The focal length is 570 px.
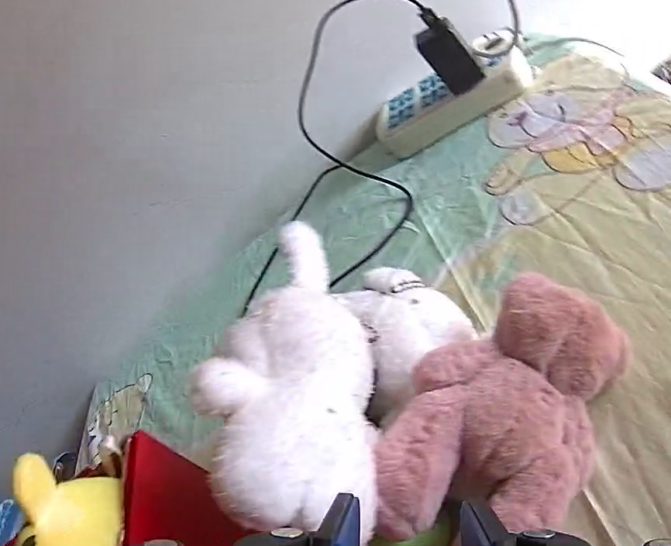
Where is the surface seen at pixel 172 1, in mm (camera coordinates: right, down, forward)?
(-177, -290, 548)

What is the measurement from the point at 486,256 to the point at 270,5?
1.192ft

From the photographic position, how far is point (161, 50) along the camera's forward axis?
1.892ft

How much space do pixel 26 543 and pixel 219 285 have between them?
47.5 centimetres

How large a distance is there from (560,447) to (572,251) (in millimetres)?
160

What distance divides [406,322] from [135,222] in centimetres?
47.6

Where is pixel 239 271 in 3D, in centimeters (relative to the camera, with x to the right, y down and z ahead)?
(-11.3, -0.4, 67.5)

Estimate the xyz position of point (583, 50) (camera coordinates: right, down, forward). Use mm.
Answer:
(233, -228, 505)

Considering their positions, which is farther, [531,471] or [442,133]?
[442,133]

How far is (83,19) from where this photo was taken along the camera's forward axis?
540 mm

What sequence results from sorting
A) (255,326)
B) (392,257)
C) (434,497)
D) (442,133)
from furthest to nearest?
(442,133) → (392,257) → (255,326) → (434,497)

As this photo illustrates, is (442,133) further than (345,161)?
No

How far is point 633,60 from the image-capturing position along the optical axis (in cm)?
62.4

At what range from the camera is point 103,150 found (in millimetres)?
626

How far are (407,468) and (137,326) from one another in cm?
61.2

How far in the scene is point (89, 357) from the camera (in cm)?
77.5

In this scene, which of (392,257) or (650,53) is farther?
(650,53)

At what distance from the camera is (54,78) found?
0.570 m

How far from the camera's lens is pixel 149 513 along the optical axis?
26.5 cm

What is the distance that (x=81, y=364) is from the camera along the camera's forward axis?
2.553 feet

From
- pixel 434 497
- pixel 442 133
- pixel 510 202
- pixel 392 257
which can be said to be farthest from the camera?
pixel 442 133

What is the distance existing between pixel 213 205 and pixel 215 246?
0.185 ft

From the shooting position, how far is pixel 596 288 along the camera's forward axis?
32.0 cm
